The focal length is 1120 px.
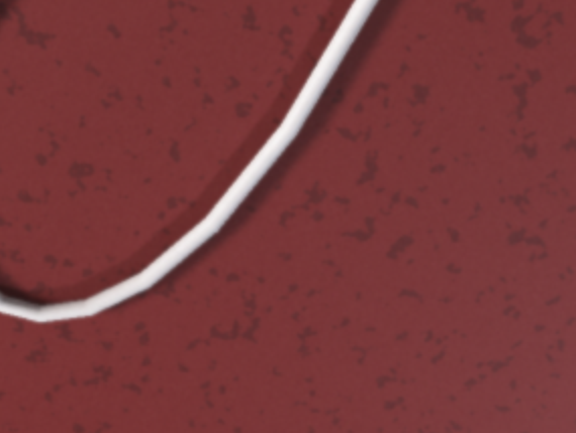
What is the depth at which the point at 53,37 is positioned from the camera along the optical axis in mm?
255

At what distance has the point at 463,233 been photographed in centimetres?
28.0

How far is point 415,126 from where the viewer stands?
26.7cm

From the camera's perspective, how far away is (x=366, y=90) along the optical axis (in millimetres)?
263

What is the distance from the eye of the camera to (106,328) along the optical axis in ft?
0.947

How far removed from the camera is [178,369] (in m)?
0.295

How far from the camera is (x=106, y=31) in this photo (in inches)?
10.03

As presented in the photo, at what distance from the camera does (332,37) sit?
25.7 centimetres
